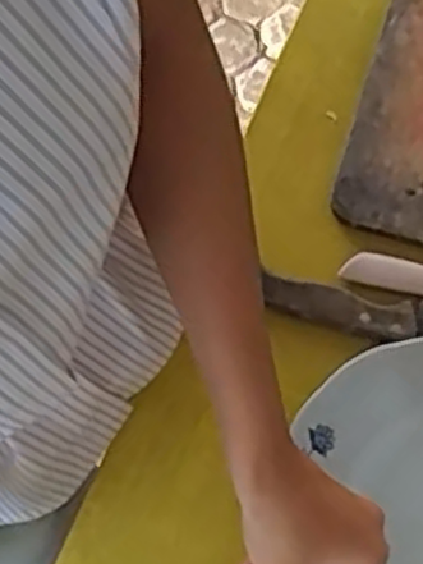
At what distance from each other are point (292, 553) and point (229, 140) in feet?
0.674

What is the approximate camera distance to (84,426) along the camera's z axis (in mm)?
500

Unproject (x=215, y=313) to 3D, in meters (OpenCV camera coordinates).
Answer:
(0.002, 0.016, 0.458)

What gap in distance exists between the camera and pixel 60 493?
1.713 ft

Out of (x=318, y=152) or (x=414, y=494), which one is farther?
(x=318, y=152)

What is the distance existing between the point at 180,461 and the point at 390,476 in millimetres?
132

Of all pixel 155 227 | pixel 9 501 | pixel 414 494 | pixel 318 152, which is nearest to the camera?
pixel 155 227

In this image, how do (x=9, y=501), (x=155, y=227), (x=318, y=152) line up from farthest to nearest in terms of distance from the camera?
(x=318, y=152), (x=9, y=501), (x=155, y=227)

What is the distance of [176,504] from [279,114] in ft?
0.907

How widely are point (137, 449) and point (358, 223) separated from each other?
0.207 m

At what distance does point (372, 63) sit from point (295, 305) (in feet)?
0.590

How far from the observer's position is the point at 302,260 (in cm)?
61.7

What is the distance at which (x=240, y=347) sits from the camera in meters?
0.460

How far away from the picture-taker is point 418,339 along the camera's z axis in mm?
581

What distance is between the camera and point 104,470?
59.2 centimetres

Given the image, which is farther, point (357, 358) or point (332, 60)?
point (332, 60)

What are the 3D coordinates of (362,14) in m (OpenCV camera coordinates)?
(0.107, -0.190, 0.662)

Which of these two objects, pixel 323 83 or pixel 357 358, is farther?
pixel 323 83

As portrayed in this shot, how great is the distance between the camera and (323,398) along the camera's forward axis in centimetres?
59.5

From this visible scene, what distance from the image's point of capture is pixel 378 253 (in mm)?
612

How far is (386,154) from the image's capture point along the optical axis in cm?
62.4

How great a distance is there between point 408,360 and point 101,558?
22.7cm

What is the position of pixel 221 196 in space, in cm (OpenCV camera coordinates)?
(0.5, -4.1, 44.7)
